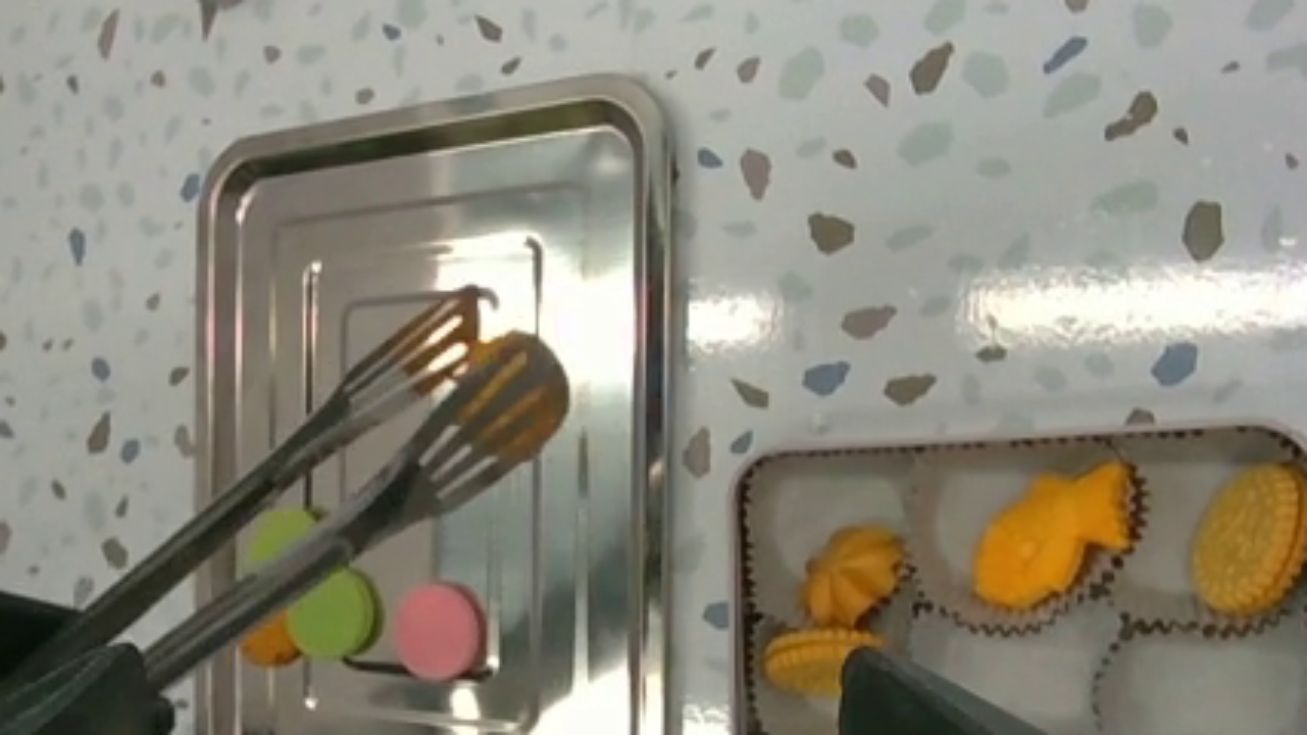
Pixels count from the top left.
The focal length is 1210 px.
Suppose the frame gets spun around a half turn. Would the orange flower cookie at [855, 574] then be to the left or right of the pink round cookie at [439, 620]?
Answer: left
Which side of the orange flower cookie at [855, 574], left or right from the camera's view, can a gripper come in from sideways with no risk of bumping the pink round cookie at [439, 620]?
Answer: right
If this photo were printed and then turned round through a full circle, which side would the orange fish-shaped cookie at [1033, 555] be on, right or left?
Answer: right
